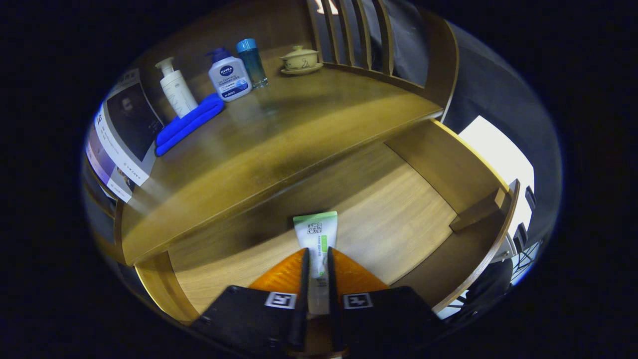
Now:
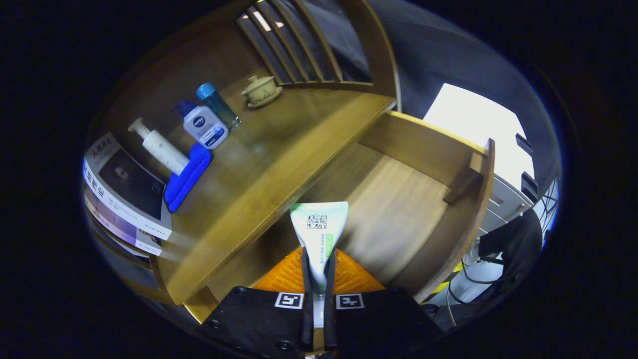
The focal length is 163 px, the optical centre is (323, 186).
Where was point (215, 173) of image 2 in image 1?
[219, 125]
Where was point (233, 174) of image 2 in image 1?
[238, 130]
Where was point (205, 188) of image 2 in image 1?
[201, 138]
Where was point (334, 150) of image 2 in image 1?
[371, 134]
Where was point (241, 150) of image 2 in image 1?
[255, 109]
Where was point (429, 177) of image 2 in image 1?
[443, 199]
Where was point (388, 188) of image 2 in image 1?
[399, 197]
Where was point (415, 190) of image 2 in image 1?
[427, 208]
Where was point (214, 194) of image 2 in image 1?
[209, 146]
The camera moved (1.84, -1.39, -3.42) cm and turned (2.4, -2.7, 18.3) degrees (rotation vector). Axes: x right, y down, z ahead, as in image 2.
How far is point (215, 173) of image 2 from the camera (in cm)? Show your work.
In image 1: (219, 125)
Lens distortion: too large to triangulate
Depth by eye ≈ 20.9 cm
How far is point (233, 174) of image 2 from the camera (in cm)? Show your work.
In image 1: (238, 130)
Lens distortion: too large to triangulate
Depth by eye ≈ 19.2 cm
